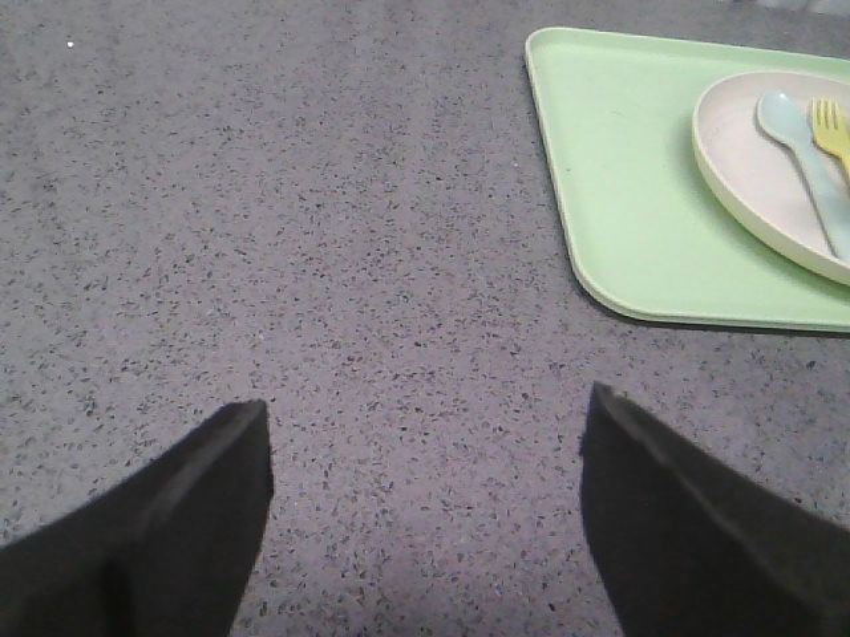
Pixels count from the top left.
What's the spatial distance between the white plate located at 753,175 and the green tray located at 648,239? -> 10.3cm.
